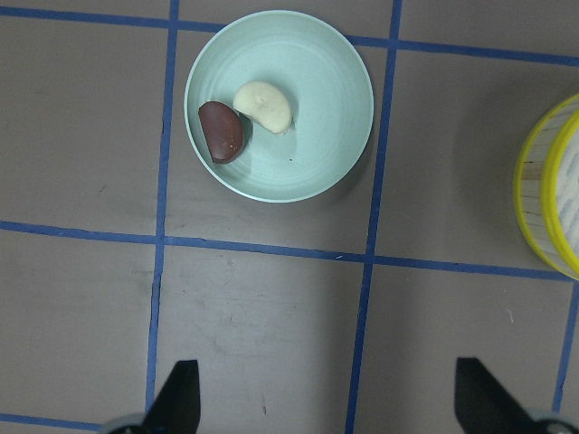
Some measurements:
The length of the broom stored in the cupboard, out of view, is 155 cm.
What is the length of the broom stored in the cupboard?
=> The broom stored in the cupboard is 155 cm long.
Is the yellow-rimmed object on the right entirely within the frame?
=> No, it is cut off by the right edge of the image.
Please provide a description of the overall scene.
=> A pale, round plate holding two small oval items, one dark brown and one cream, rests on a brownish surface marked with a grid of blue lines. A yellow-rimmed round object with a pale interior is partly visible at the right edge. Dark gripper parts appear at the bottom of the view.
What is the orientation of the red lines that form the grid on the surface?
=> The grid lines are blue, running lengthwise and crosswise.
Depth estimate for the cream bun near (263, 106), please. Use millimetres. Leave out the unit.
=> 427
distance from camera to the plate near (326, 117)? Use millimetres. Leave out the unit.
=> 465
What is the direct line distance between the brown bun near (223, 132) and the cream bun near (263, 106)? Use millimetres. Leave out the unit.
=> 50
